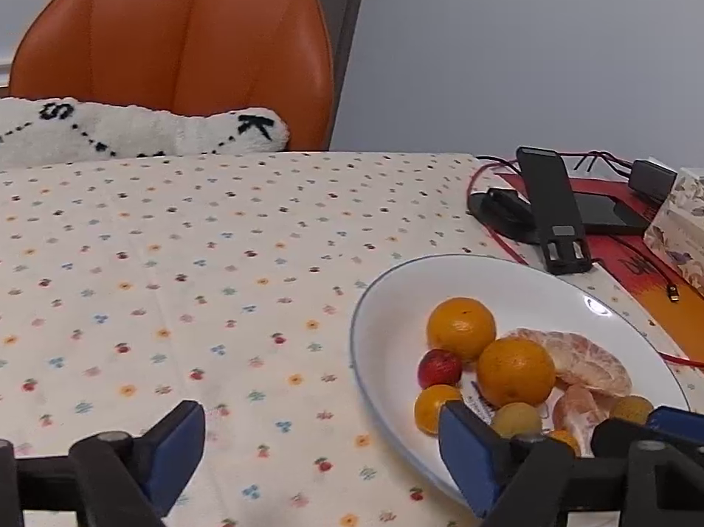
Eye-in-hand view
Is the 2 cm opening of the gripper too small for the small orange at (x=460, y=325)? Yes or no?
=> yes
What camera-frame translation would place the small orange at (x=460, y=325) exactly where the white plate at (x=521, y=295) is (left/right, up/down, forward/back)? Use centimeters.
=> 5.4 cm right; 1.5 cm up; 4.9 cm forward
